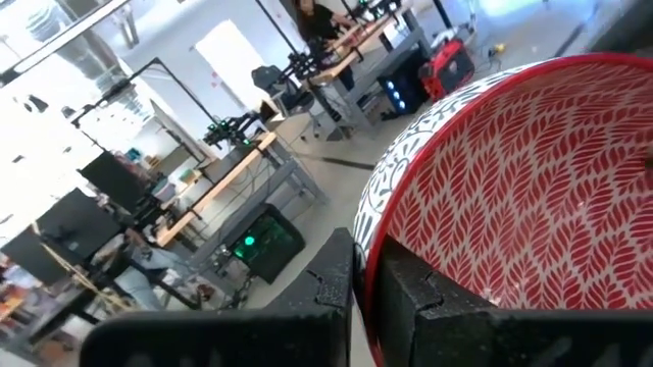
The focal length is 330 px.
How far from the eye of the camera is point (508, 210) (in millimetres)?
141

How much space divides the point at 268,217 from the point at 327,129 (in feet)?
4.955

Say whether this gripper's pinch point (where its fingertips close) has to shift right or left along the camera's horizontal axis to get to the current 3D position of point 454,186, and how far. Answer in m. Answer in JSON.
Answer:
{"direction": "right", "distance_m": 0.040}

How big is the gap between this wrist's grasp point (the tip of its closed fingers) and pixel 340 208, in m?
2.576

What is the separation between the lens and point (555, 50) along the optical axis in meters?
2.540

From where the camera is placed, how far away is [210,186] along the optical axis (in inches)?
98.84

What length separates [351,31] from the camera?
3.014 meters

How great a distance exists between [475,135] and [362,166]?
2.872 m

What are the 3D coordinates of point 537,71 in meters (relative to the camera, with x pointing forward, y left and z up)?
(0.093, -0.059, 0.033)

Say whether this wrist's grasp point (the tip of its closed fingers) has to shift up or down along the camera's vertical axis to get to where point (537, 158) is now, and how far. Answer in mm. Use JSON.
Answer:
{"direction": "up", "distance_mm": 30}

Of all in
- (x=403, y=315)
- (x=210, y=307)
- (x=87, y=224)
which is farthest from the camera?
(x=210, y=307)

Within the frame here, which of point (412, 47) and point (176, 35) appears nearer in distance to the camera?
point (412, 47)

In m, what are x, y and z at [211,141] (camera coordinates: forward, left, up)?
(2.868, 1.022, 0.393)

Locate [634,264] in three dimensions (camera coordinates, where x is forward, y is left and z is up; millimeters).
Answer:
(136, -127, -33)

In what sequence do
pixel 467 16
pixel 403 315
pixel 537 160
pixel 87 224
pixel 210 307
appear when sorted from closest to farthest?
pixel 403 315, pixel 537 160, pixel 87 224, pixel 210 307, pixel 467 16

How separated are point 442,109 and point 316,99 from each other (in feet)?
10.487

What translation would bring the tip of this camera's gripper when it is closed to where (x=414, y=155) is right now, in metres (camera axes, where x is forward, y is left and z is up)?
(-0.021, -0.013, 0.027)

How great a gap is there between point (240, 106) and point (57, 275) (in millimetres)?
2629

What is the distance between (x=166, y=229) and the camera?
2359mm

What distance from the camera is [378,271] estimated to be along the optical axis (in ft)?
0.273

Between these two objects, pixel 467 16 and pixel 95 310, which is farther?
pixel 467 16

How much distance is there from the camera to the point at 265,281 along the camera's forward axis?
2590 mm

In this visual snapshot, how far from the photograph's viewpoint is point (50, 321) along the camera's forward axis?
2.397m

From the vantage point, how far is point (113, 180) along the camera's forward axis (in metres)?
2.500

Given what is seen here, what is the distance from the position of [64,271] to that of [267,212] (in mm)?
1416

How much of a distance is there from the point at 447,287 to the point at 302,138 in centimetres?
416.1

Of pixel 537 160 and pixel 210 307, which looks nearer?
pixel 537 160
